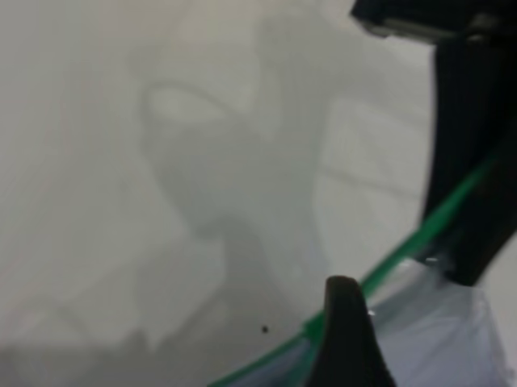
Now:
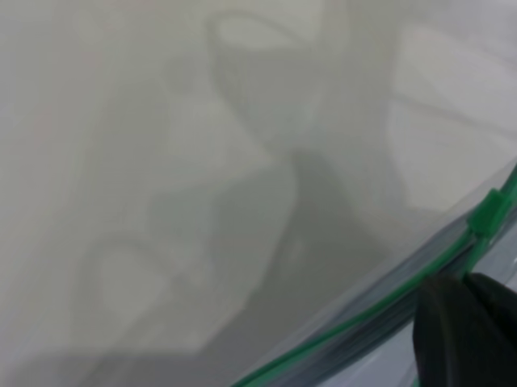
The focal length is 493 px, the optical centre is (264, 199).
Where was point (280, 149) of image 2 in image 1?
[205, 155]
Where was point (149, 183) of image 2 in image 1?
[73, 180]
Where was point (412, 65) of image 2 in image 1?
[335, 86]
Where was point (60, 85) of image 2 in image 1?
out of view
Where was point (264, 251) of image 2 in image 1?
[181, 250]
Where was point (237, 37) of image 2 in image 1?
[172, 46]
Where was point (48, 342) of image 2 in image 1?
out of view
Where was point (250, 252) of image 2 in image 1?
[168, 251]
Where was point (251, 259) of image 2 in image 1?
[168, 257]
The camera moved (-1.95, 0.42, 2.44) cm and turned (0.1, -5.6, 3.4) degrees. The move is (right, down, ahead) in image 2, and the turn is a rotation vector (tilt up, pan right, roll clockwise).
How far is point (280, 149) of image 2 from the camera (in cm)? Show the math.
Same point in image 1: (205, 155)
Lens distortion: small
With the camera's turn undone = (205, 155) rotated by (-0.1, 5.6, -3.4) degrees = (251, 158)
Parallax in x = 251 - 280 = -29 px
Pixels from centre = 251 - 264 = -13 px
Depth = (focal length × move right - pixels from centre × move ahead) / parallax = (493 × (-1.95) - (-13) × 2.44) / (-29) = (-961.35 - (-31.72)) / (-29) = -929.63 / (-29) = 32.1 cm
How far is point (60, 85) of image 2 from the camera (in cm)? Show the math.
Same point in image 1: out of view, so can't triangulate
Estimated depth ≈ 30.0 cm
